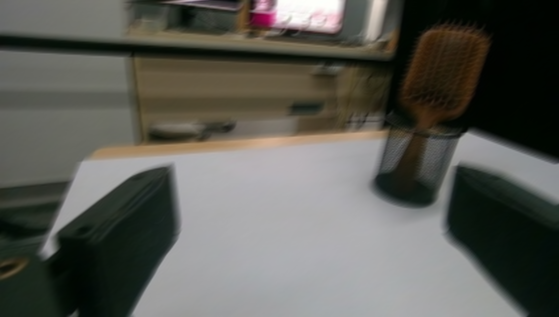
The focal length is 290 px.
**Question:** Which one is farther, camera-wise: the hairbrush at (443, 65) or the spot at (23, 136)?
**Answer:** spot at (23, 136)

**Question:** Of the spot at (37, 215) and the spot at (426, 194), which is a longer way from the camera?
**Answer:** spot at (37, 215)

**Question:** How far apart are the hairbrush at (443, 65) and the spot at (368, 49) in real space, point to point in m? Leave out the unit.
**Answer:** 1.37

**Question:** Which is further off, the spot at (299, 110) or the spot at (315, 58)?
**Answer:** spot at (299, 110)

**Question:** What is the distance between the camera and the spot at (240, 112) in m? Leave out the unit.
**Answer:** 1.57

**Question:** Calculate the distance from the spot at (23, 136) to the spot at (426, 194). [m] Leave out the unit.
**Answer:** 1.47

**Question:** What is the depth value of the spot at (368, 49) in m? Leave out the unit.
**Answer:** 1.61

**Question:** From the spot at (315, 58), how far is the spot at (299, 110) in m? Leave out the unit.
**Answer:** 0.45

